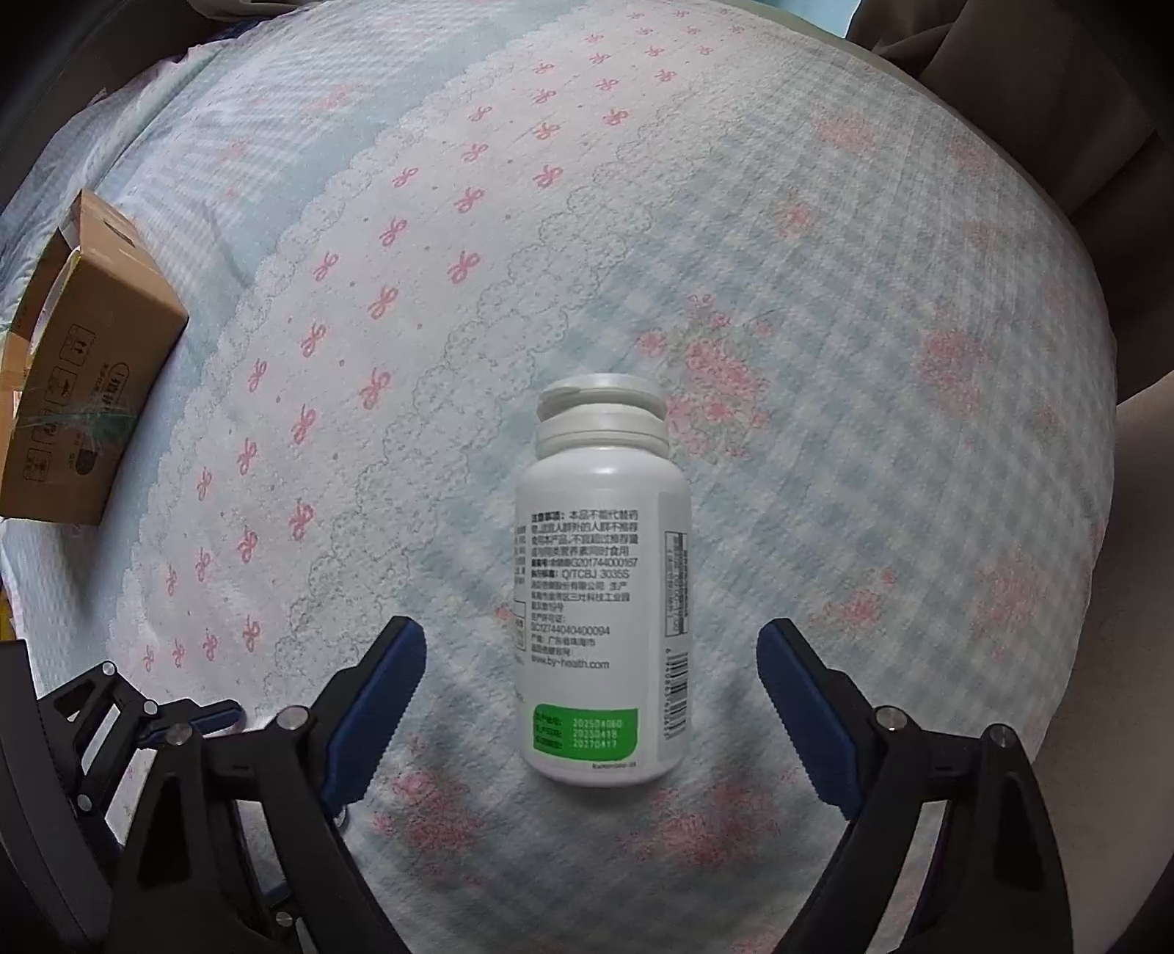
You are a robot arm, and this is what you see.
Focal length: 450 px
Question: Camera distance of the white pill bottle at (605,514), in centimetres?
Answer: 10.5 centimetres

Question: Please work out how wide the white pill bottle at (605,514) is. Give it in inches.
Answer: 1.7 inches

